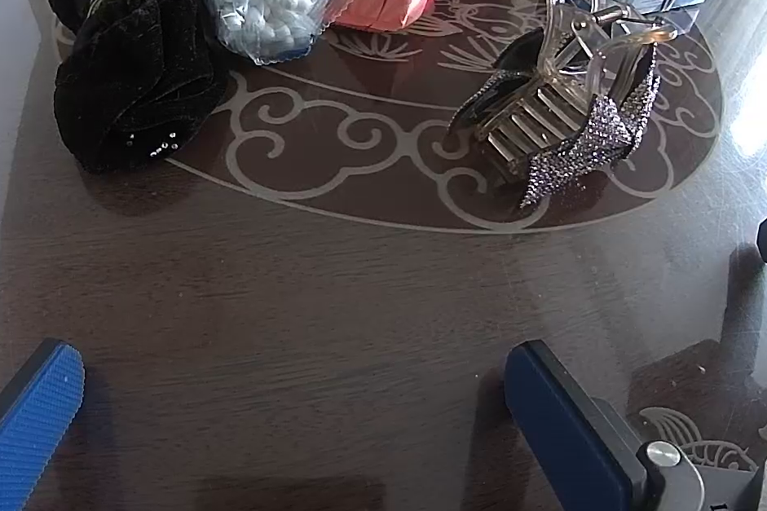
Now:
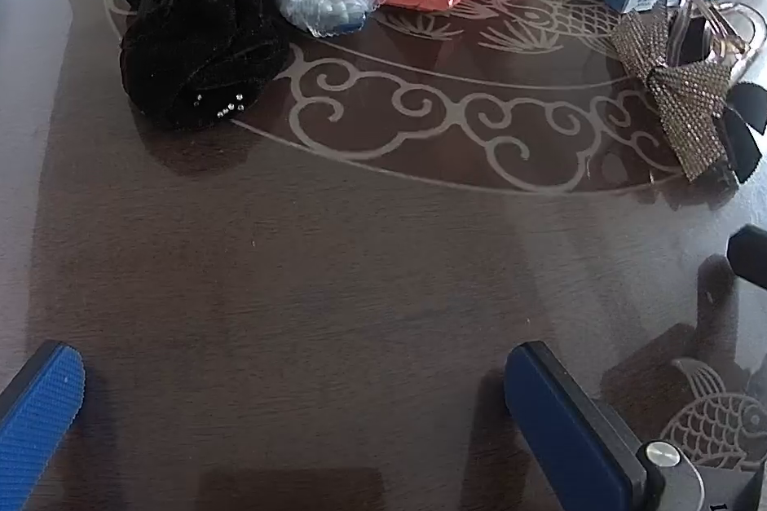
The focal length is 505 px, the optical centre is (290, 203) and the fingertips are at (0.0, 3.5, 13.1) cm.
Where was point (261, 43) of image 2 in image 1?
[194, 77]
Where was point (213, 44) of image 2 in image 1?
[138, 84]
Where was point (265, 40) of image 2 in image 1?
[199, 73]
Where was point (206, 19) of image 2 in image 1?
[130, 58]
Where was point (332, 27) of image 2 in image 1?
[276, 53]
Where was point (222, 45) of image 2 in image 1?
[149, 83]
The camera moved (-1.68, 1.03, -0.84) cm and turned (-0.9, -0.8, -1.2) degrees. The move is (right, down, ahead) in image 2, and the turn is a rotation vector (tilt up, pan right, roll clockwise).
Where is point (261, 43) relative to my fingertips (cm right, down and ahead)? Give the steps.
In image 1: (194, 77)
Lens distortion: small
Without the rotation = (194, 77) rotated by (0.9, 0.8, 1.2) degrees = (204, 67)
Disparity in x = 204 - 261 = -57 px
Pixels from centre = 204 - 290 = -86 px
Depth = (focal length * move right - pixels from centre * move ahead) / disparity = (505 * (-1.68) - (-86) * (-0.84)) / (-57) = (-848.4 - 72.24) / (-57) = -920.64 / (-57) = 16.2 cm
Right of the camera ≈ -1.0 cm
Down from the camera ≈ -5.3 cm
From the fingertips = (right, down, depth) - fingertips = (-1.0, -5.3, 16.2) - (0.0, 3.5, 13.1) = (-1.0, -8.8, 3.1) cm
Is that point where the fingertips would close? no
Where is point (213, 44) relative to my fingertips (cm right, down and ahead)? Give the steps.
In image 1: (138, 84)
Lens distortion: too large to triangulate
Estimated depth ≈ 14.1 cm
Right of the camera ≈ -2.2 cm
Down from the camera ≈ -4.7 cm
From the fingertips = (right, down, depth) - fingertips = (-2.2, -4.7, 14.1) - (0.0, 3.5, 13.1) = (-2.2, -8.2, 1.0) cm
Is that point where the fingertips would close? no
